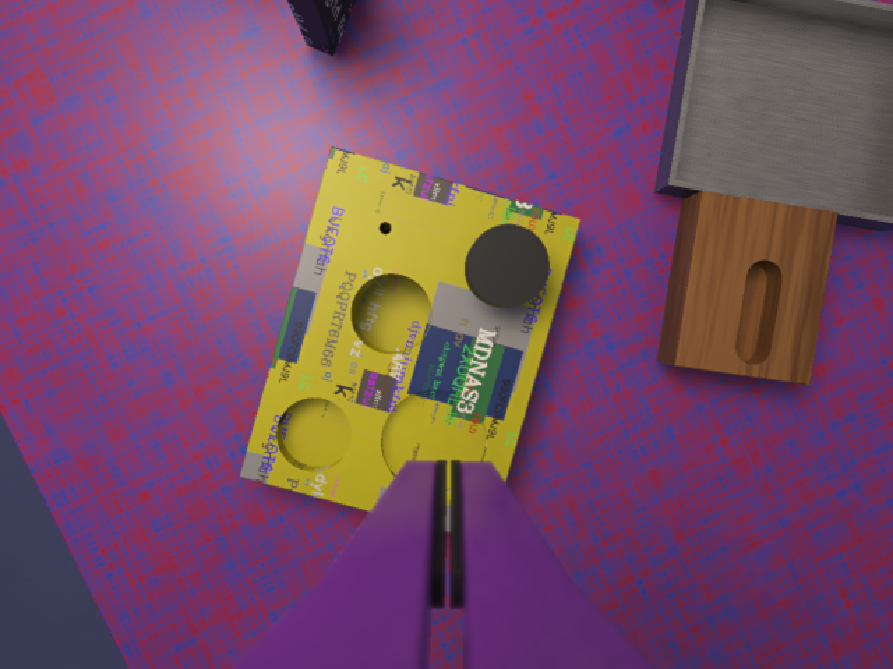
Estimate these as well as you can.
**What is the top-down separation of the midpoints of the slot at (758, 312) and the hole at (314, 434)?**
~20.1 cm

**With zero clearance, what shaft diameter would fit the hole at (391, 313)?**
~3.5 cm

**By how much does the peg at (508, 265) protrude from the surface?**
~1.8 cm

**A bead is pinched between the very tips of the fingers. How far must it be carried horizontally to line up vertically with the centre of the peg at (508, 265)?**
~6.1 cm

